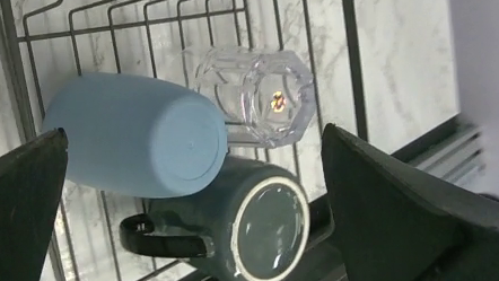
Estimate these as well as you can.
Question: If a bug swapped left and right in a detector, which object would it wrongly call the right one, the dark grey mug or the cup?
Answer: the cup

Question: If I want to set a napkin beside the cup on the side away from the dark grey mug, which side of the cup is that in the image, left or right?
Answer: left

